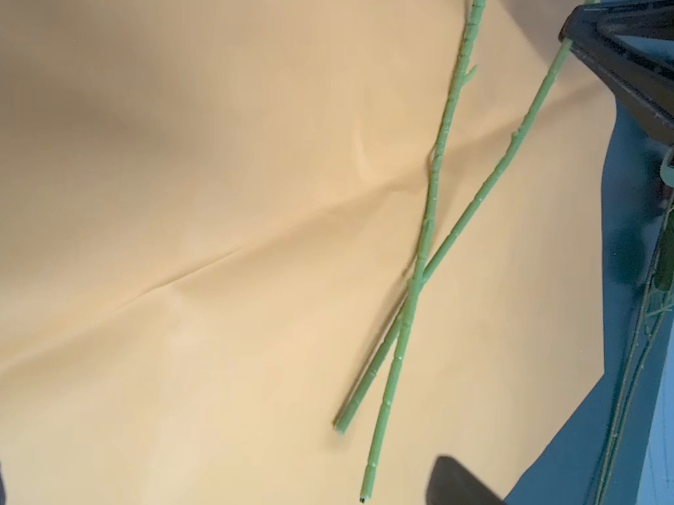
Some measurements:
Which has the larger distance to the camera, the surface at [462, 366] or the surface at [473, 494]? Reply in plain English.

It's the surface at [462, 366].

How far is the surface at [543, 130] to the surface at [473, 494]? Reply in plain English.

My estimate is 13.0 inches.

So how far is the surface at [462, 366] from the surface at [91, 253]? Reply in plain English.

10.4 inches

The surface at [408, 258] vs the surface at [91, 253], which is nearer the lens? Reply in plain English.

The closer one is the surface at [91, 253].

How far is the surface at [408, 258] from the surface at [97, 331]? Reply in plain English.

Around 7.1 inches, point to point.

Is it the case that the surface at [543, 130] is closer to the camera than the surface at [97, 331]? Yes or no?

no

